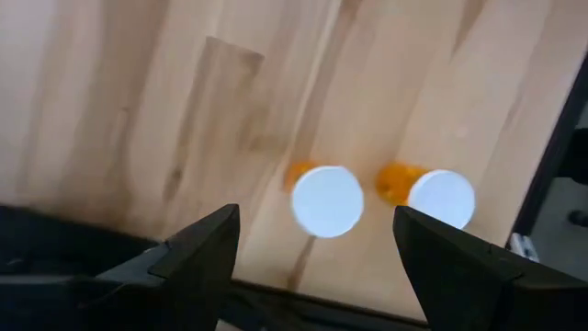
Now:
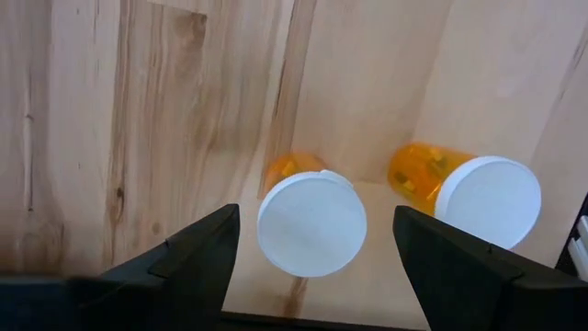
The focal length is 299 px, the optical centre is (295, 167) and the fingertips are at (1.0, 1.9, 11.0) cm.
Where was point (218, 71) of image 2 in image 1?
[264, 95]
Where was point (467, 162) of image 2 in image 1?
[427, 173]
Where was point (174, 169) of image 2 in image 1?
[221, 161]
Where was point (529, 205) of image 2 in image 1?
[465, 205]
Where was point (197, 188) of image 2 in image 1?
[235, 178]
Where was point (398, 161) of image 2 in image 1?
[384, 175]
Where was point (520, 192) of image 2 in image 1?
[459, 196]
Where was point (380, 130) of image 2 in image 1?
[373, 150]
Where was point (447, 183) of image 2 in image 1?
[413, 189]
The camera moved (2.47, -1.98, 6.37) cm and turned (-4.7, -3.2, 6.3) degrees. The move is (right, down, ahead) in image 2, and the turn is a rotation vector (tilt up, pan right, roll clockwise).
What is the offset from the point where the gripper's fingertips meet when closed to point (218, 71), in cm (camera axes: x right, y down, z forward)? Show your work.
Same point in image 1: (264, 95)
Lens distortion: small
Corrected for the turn = (264, 95) rotated by (4.7, 3.2, -6.3) degrees = (271, 72)
Shift in x = 271 - 218 = 53 px
Pixels from centre = 271 - 295 = -24 px
Depth = (focal length · move right - pixels from centre · move ahead) / shift = (299 · 2.47 - (-24) · 6.37) / 53 = (738.53 - (-152.88)) / 53 = 891.41 / 53 = 16.8 cm
Right of the camera = (x - centre x) · depth / focal length = (218 - 295) · 16.8 / 299 = -4.3 cm
Down from the camera = (y - centre y) · depth / focal length = (71 - 167) · 16.8 / 299 = -5.4 cm
From the fingertips = (right, down, depth) - fingertips = (-4.3, -5.4, 16.8) - (1.0, 1.9, 11.0) = (-5.3, -7.3, 5.8) cm
Is that point where the fingertips would close? no
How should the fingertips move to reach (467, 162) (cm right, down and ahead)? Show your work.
Same point in image 1: (427, 173)
Lens distortion: small
Corrected for the turn = (427, 173) rotated by (4.7, 3.2, -6.3) degrees = (446, 132)
Shift in y = 132 - 162 = -30 px
Pixels from centre = 132 - 167 = -35 px
Depth = (focal length · move down - pixels from centre · move ahead) / shift = (299 · (-1.98) - (-35) · 6.37) / (-30) = (-592.02 - (-222.95)) / (-30) = -369.07 / (-30) = 12.3 cm
Right of the camera = (x - centre x) · depth / focal length = (467 - 295) · 12.3 / 299 = 7.1 cm
Down from the camera = (y - centre y) · depth / focal length = (162 - 167) · 12.3 / 299 = -0.2 cm
From the fingertips = (right, down, depth) - fingertips = (7.1, -0.2, 12.3) - (1.0, 1.9, 11.0) = (6.1, -2.1, 1.3) cm
Is that point where the fingertips would close? no
